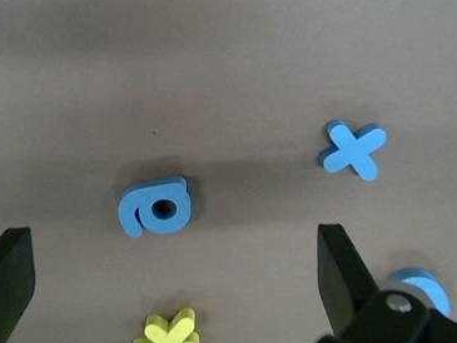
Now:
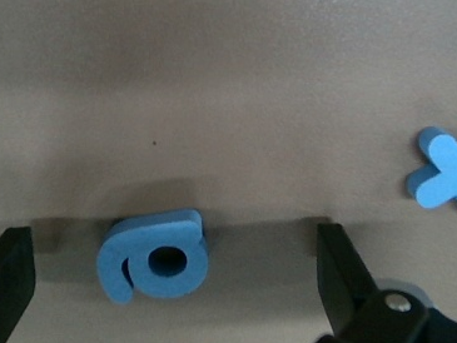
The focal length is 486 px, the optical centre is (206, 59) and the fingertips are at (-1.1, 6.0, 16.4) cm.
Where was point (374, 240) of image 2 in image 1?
[301, 194]
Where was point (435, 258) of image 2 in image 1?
[339, 204]
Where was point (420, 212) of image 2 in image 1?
[327, 175]
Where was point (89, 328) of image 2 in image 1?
[114, 255]
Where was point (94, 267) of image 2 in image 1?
[116, 214]
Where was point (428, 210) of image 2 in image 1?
[332, 174]
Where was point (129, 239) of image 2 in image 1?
[138, 195]
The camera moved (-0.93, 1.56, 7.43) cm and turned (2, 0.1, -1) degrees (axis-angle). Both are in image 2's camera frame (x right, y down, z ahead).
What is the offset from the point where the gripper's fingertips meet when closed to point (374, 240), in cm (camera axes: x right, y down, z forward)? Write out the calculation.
Match in image 1: (301, 194)
Lens distortion: small
With the camera's turn undone = (301, 194) rotated by (-2, -0.1, 1) degrees = (299, 214)
Shift in x = 299 − 374 = -75 px
Pixels from centre = 299 − 206 = 93 px
Depth = (focal length × move right − pixels from centre × move ahead) ÷ shift = (486 × (-0.93) − 93 × 7.43) ÷ (-75) = (-451.98 − 690.99) ÷ (-75) = -1142.97 ÷ (-75) = 15.2 cm
Right of the camera = (x − centre x) × depth ÷ focal length = (374 − 206) × 15.2 ÷ 486 = 5.3 cm
Down from the camera = (y − centre y) × depth ÷ focal length = (240 − 59) × 15.2 ÷ 486 = 5.7 cm
From the fingertips = (right, down, depth) − fingertips = (5.3, 5.7, 15.2) − (-1.1, 6.0, 16.4) = (6.4, -0.3, -1.2) cm
Would closing now pinch that exact spot? no
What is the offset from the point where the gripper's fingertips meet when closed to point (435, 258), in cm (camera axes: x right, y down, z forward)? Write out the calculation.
Match in image 1: (339, 204)
Lens distortion: small
With the camera's turn undone = (339, 204) rotated by (-2, -0.1, 1) degrees = (337, 225)
Shift in x = 337 − 435 = -98 px
Pixels from centre = 337 − 206 = 131 px
Depth = (focal length × move right − pixels from centre × move ahead) ÷ shift = (486 × (-0.93) − 131 × 7.43) ÷ (-98) = (-451.98 − 973.33) ÷ (-98) = -1425.31 ÷ (-98) = 14.5 cm
Right of the camera = (x − centre x) × depth ÷ focal length = (435 − 206) × 14.5 ÷ 486 = 6.8 cm
Down from the camera = (y − centre y) × depth ÷ focal length = (258 − 59) × 14.5 ÷ 486 = 5.9 cm
From the fingertips = (right, down, depth) − fingertips = (6.8, 5.9, 14.5) − (-1.1, 6.0, 16.4) = (7.9, -0.1, -1.9) cm
Would closing now pinch that exact spot? no
